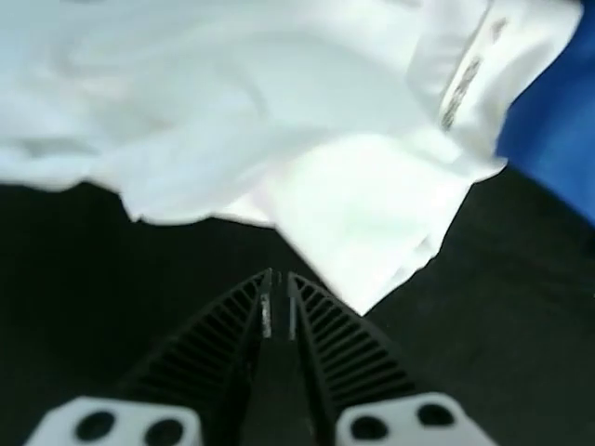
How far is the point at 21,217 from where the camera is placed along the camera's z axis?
194mm

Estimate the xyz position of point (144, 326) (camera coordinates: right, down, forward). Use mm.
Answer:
(-85, 54, 218)

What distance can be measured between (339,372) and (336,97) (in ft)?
0.321

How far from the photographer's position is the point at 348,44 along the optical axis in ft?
0.493

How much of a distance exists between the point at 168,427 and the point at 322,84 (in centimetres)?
11.9

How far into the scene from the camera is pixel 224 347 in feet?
0.327

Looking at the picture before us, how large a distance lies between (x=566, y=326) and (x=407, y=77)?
151 millimetres

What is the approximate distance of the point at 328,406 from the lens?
84 millimetres

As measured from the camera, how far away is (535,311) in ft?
0.680

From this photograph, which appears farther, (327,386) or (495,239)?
(495,239)

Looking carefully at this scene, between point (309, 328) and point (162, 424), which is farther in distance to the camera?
point (309, 328)

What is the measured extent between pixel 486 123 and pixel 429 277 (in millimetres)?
78

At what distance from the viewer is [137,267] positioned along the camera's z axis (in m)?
0.203

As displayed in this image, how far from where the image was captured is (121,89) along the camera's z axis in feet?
0.478

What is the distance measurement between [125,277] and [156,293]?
0.017 m

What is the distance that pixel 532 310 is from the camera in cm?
20.7

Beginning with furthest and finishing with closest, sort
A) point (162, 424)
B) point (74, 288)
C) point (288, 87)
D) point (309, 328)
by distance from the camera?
point (74, 288) > point (288, 87) > point (309, 328) > point (162, 424)

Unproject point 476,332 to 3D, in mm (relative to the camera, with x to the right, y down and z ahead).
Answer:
(85, 56, 216)

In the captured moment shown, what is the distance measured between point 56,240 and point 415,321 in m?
0.179

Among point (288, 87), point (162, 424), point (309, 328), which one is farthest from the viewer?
point (288, 87)

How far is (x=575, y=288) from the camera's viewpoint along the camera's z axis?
0.199 m

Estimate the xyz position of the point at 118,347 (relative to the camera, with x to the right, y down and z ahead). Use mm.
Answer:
(-102, 67, 225)

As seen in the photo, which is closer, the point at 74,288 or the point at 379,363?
the point at 379,363
